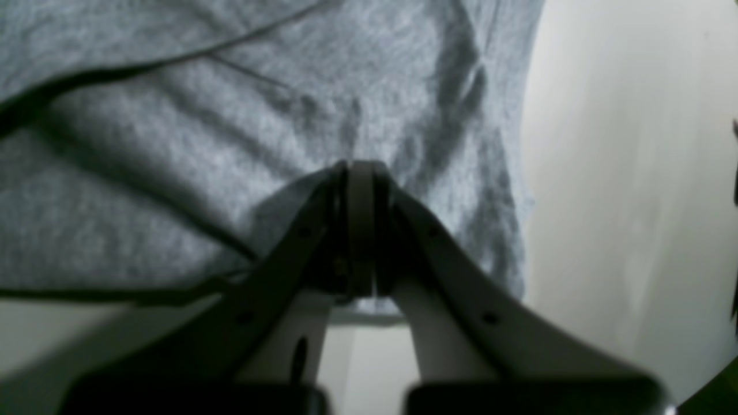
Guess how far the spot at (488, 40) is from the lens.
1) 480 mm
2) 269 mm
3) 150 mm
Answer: 3
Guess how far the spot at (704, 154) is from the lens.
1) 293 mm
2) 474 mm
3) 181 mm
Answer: 1
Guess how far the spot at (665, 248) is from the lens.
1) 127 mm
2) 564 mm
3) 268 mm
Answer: 3
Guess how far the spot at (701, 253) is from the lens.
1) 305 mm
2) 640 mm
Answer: 1
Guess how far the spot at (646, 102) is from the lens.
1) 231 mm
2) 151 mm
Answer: 1
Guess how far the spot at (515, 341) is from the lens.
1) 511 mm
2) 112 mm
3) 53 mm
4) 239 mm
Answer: 3
